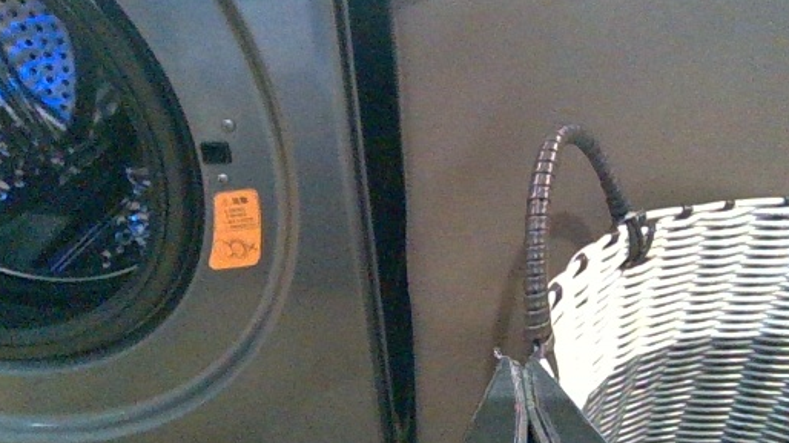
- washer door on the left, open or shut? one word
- Open
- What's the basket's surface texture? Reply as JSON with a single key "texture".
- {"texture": "woven"}
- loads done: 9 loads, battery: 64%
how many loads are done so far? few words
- 9 loads done
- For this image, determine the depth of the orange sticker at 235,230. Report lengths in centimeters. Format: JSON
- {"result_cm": 42.5}
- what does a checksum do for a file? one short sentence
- It lets you check whether the file's data has been changed or corrupted.
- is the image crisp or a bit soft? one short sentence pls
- It's a bit soft and grainy, with fine details blurred.
